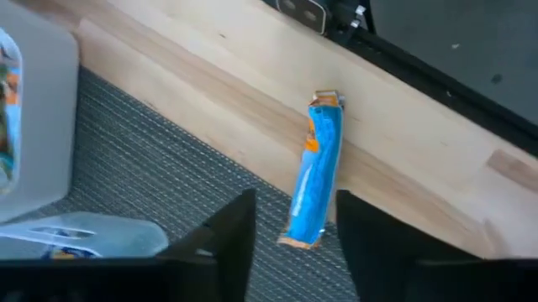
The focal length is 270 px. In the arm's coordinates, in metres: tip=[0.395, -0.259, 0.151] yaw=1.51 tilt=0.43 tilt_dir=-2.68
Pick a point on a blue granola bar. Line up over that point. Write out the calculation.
Blue granola bar: pixel (318, 171)
Going straight down, the gripper lands at: (315, 181)
Gap right in the image: about 0.002 m
Gap up in the image: about 0.007 m
Image right, in the arm's axes = (cos(yaw), sin(yaw)) = (cos(1.51), sin(1.51)) = (0.061, 0.998)
Image up, in the arm's axes = (-sin(yaw), cos(yaw)) = (-0.998, 0.061)
Move = gap right * image right + gap up * image up = 0.002 * (0.061, 0.998) + 0.007 * (-0.998, 0.061) = (-0.007, 0.002) m
Target = tip + move = (0.395, -0.259) + (-0.007, 0.002) = (0.388, -0.257) m
Length of the move = sqrt((-0.007)^2 + 0.002^2) = 0.007 m
Already lined up (within 0.02 m)? 0.007 < 0.02, so yes
